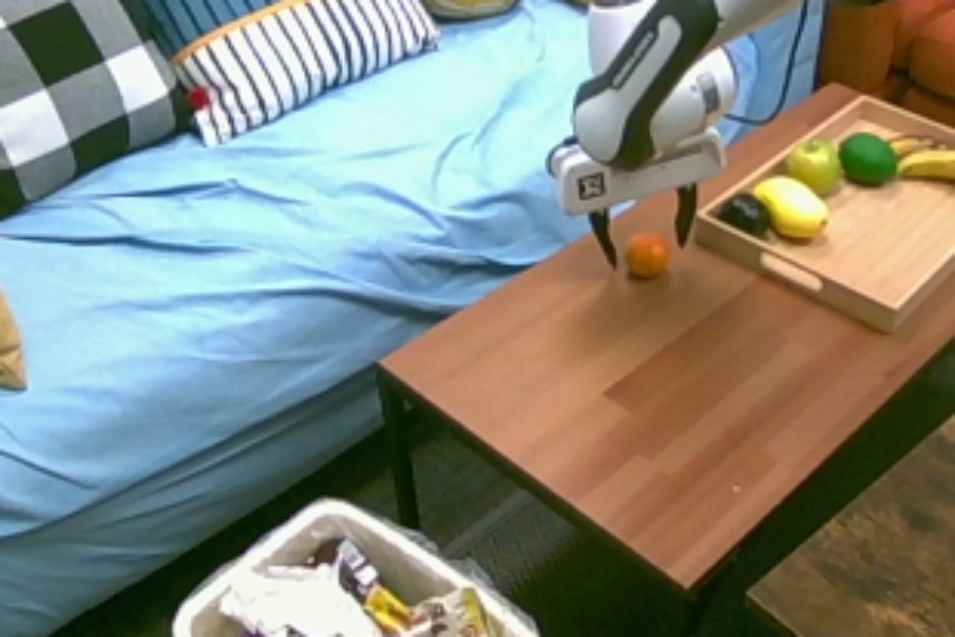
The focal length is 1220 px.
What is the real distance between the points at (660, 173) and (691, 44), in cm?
33.9
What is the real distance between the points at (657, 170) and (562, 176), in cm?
11.3
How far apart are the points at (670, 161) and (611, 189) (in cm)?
7.4
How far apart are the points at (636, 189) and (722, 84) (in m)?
0.211
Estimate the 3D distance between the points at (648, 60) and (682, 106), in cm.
10.3
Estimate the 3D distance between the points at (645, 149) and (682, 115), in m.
0.055
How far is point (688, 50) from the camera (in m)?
1.075
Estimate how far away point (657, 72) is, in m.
1.109
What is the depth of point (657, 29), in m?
1.086
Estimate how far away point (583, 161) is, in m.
1.351
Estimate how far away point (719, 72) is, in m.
1.225
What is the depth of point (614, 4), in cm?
124.8
